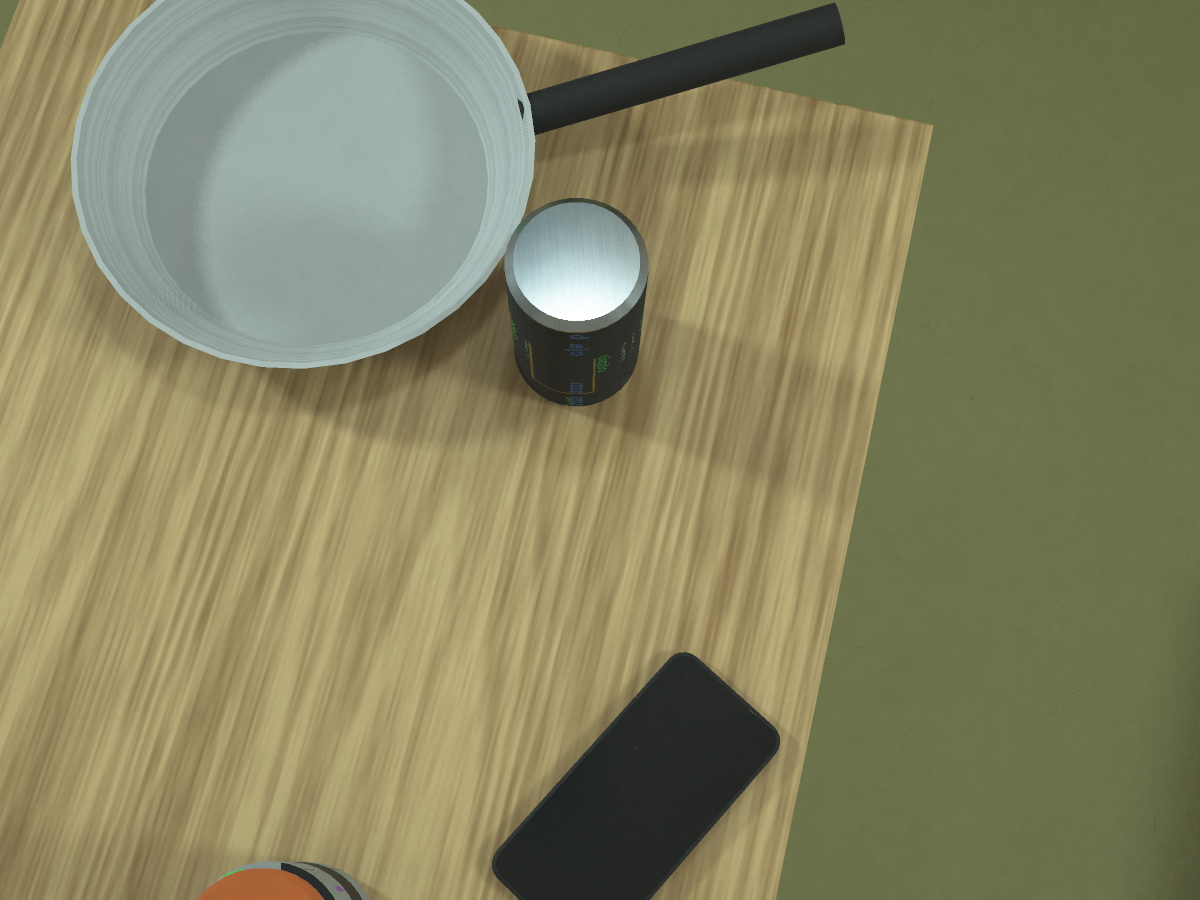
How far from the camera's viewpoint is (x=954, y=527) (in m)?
1.751

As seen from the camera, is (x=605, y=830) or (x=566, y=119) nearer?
(x=605, y=830)

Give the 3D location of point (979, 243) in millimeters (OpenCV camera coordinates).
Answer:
(465, -253, 1847)

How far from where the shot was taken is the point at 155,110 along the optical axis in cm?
82.3

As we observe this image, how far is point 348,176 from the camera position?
822 millimetres

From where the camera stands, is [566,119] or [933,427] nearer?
[566,119]

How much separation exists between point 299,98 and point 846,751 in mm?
1092

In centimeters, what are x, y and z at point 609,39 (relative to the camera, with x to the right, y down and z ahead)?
(1.2, -52.2, 191.4)

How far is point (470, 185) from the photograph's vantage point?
0.822 metres

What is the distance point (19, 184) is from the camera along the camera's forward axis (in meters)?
0.822

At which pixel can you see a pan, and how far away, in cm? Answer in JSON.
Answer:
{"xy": [336, 162], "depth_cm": 82.4}

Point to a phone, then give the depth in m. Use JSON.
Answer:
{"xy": [641, 792], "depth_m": 0.733}

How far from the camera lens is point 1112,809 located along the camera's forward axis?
1668 mm

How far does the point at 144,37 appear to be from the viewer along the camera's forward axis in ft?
2.640

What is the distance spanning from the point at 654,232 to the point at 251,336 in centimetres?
22.3

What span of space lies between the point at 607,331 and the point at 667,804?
9.15 inches

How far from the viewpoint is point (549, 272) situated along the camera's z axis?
0.682 meters

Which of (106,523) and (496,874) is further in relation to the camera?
(106,523)

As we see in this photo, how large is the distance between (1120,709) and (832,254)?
3.509 feet
